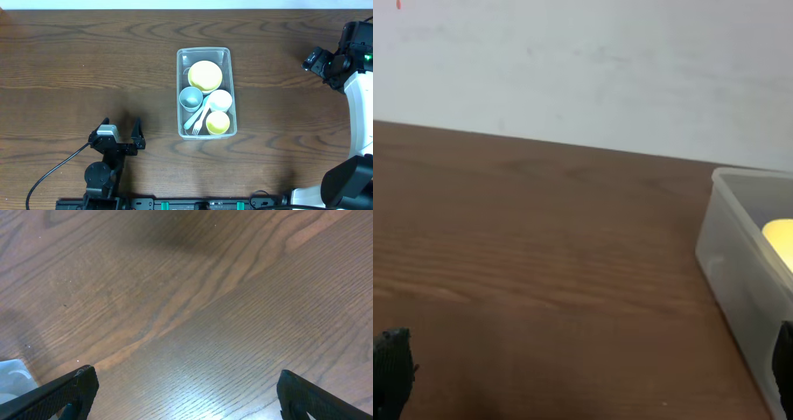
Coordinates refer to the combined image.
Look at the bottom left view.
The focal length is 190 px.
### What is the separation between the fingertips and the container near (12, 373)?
36.3cm

